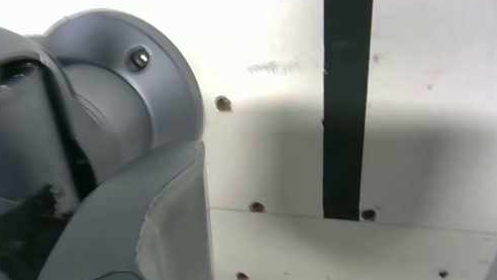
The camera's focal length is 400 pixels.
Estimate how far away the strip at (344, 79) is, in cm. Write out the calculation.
True span ≈ 2.0 cm
Edges: (323, 79), (367, 79)
Span in the image = 367 - 323 = 44 px
Distance = focal length * true span / span in the image = 400 * 2.0 / 44 = 18.2 cm
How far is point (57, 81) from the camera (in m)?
0.140
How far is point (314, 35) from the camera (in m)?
0.181
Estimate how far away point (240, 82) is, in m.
0.204
